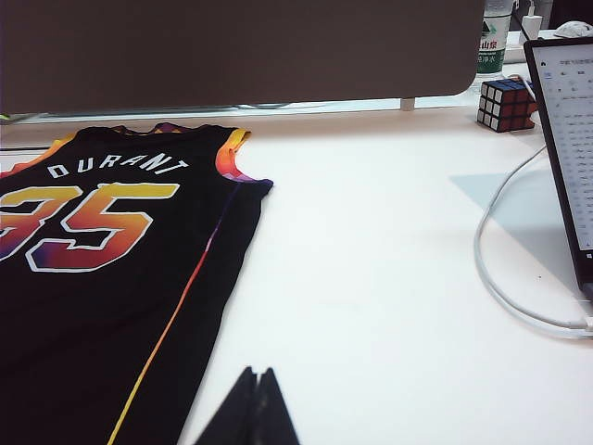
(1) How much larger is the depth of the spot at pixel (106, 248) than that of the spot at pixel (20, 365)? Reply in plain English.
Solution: The spot at pixel (106, 248) sits deeper in the scene than the spot at pixel (20, 365), by 12.0 centimetres.
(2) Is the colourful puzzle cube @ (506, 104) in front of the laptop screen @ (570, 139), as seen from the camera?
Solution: no
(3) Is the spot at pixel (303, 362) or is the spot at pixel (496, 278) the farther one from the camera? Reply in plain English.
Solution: Between the spot at pixel (303, 362) and the spot at pixel (496, 278), the one lying at greater depth is the spot at pixel (496, 278).
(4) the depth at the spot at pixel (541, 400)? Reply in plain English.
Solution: Judging by eye, the spot at pixel (541, 400) is 24.3 centimetres from the camera.
